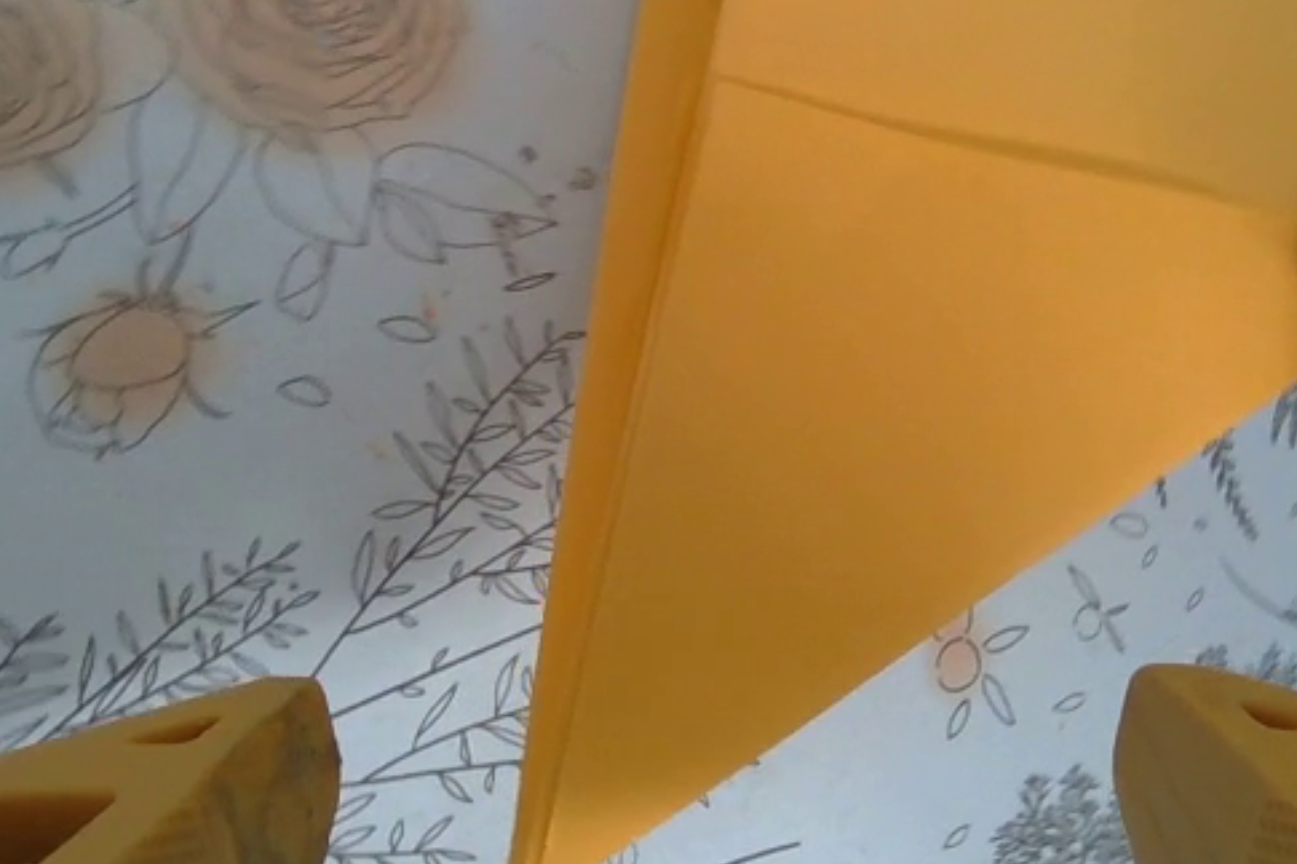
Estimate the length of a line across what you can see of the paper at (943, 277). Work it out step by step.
Actual span ≈ 7.4 cm
Edges: (682, 199), (1286, 381)
Span in the image = √((1286 - 682)² + (381 - 199)²) = 631 px
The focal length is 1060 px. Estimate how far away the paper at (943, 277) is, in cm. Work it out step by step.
Distance from the camera = focal length × actual span / span in the image = 1060 × 7.4 / 631 = 12.4 cm
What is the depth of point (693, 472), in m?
0.112
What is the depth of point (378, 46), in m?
0.146
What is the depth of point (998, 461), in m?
0.119
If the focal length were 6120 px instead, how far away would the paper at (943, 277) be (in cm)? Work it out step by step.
Distance from the camera = focal length × actual span / span in the image = 6120 × 7.4 / 631 = 71.8 cm
